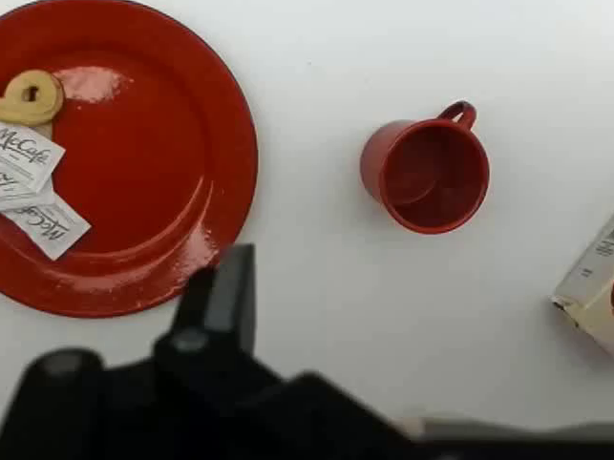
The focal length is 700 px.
<question>distance camera the red cup at pixel (426, 176)
[meters] Roughly is fine. Just the number.</question>
<answer>0.62</answer>
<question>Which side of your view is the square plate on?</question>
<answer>The left, but it's round, not square.</answer>
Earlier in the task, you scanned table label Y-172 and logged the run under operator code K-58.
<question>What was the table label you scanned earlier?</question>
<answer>Y-172</answer>
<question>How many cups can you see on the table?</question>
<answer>There is one cup.</answer>
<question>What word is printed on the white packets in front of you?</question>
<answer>McCafé</answer>
<question>Could you check if the red plate at pixel (149, 148) is closer to the camera than 0.8 m? (yes/no)</question>
<answer>Yes.</answer>
<question>Can you measure the point at (438, 344) to the point at (604, 182) in meters? Roughly is fine. Just the number.</question>
<answer>0.22</answer>
